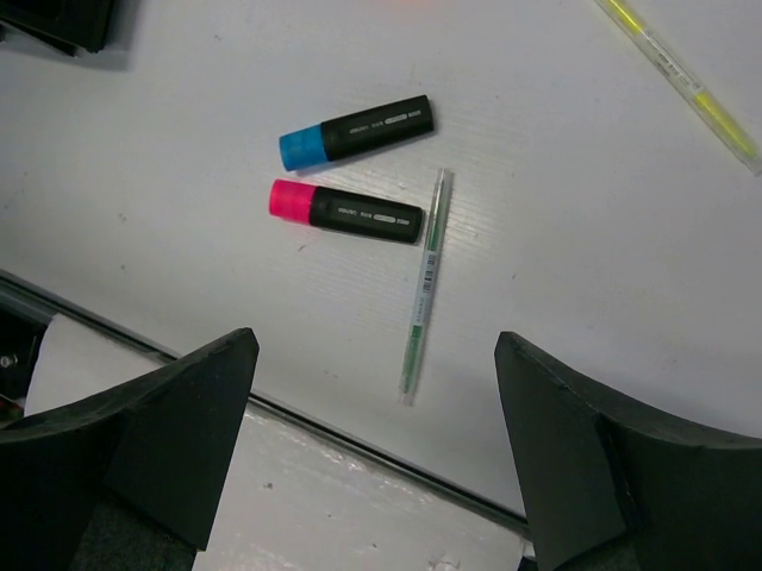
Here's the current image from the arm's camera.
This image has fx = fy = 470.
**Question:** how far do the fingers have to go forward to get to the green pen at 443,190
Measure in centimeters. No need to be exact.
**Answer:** 16 centimeters.

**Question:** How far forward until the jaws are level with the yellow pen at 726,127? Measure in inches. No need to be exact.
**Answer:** 6 inches.

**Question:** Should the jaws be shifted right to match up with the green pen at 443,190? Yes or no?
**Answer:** Yes.

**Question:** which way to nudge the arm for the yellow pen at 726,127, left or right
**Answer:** Right.

